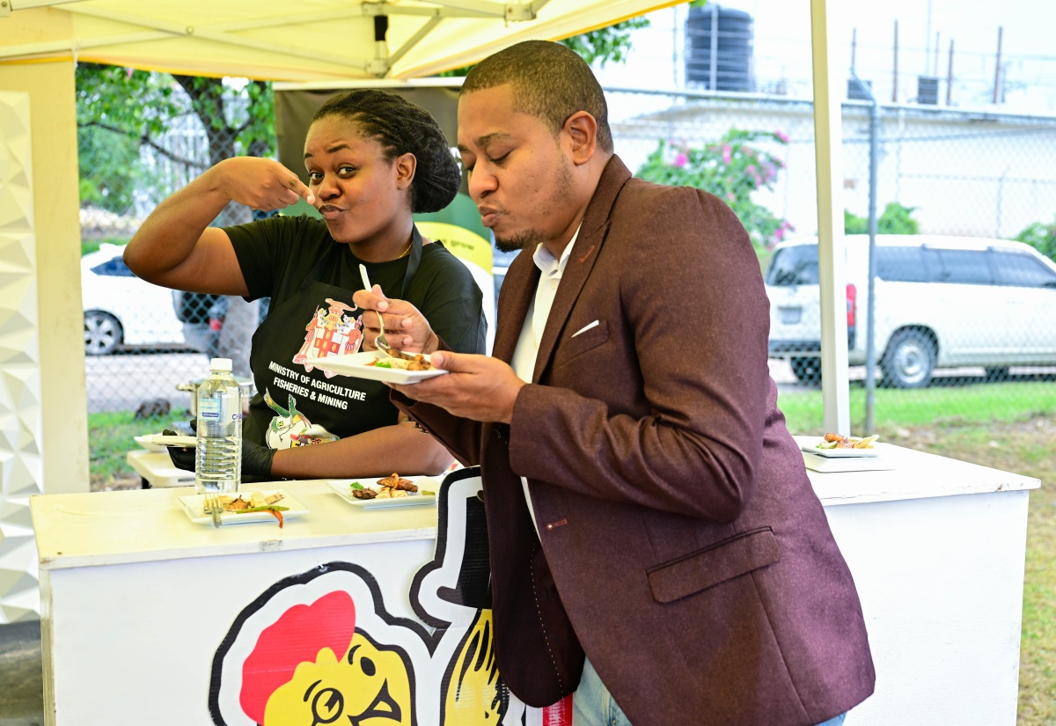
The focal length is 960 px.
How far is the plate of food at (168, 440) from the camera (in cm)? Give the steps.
Opposite edges: (135, 441), (196, 437)
Real span: about 15.5 cm
Span in pixels = sqrt((196 - 135)^2 + (441 - 437)^2) = 61 px
Distance from the camera = focal length * real span / span in pixels = 960 * 15.5 / 61 = 243.9 cm
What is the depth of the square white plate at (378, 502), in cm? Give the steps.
Opposite edges: (329, 487), (440, 483)
Real span: about 24.1 cm
Span in pixels = sqrt((440 - 329)^2 + (487 - 483)^2) = 111 px
Distance from the camera = focal length * real span / span in pixels = 960 * 24.1 / 111 = 208.4 cm
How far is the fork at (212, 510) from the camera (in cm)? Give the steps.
Opposite edges: (216, 494), (216, 527)
Real span: about 6.5 cm
Span in pixels = 527 - 494 = 33 px
Distance from the camera = focal length * real span / span in pixels = 960 * 6.5 / 33 = 189.1 cm
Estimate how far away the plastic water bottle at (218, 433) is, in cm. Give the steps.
Opposite edges: (218, 357), (218, 493)
Real span: about 29.8 cm
Span in pixels = 493 - 357 = 136 px
Distance from the camera = focal length * real span / span in pixels = 960 * 29.8 / 136 = 210.4 cm
